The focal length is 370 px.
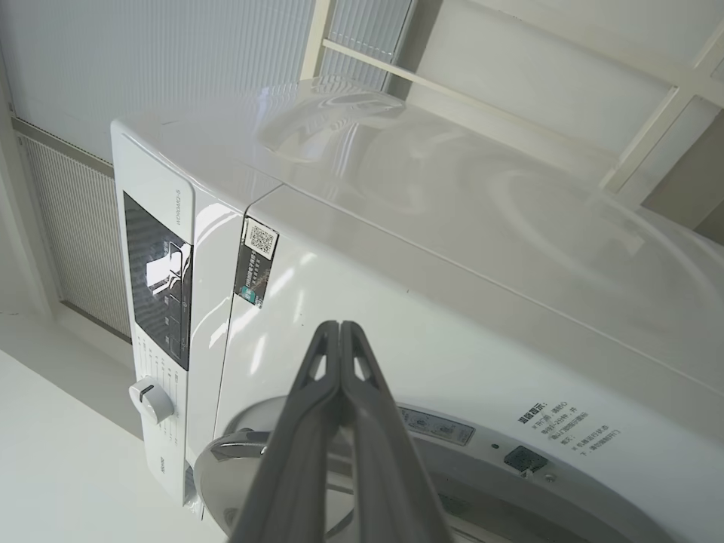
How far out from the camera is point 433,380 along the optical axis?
0.734 feet

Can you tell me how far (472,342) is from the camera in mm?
201

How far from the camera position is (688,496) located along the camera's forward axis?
0.683ft

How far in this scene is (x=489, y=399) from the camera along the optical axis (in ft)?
0.706

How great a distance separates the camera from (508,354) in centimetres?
19.6
